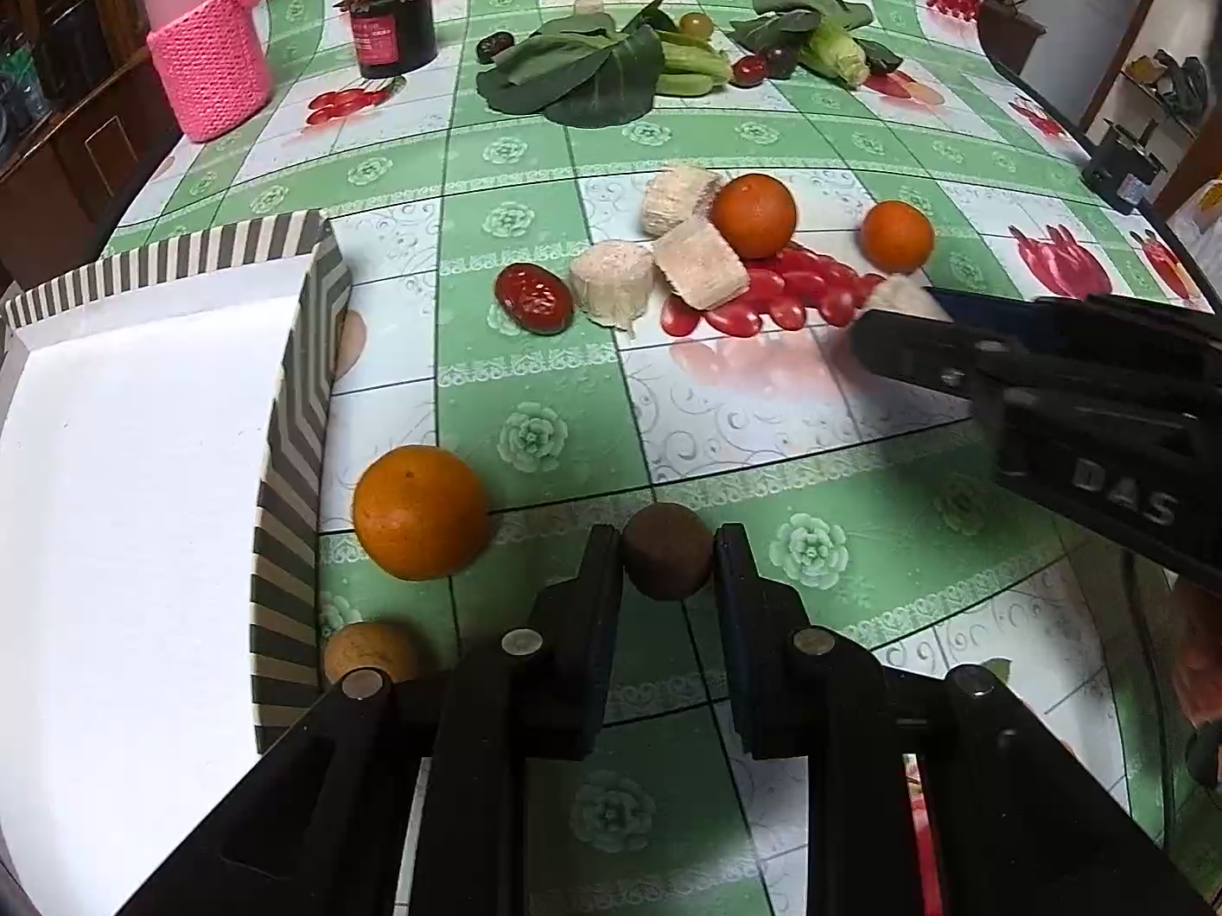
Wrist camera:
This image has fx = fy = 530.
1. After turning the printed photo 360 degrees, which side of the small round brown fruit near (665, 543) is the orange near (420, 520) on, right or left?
left
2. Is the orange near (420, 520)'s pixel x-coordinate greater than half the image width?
no
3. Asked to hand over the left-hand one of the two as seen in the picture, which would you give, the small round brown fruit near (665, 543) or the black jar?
the black jar
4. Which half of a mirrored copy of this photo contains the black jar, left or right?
right
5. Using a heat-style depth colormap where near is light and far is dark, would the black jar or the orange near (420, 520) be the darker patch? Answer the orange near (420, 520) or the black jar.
the black jar
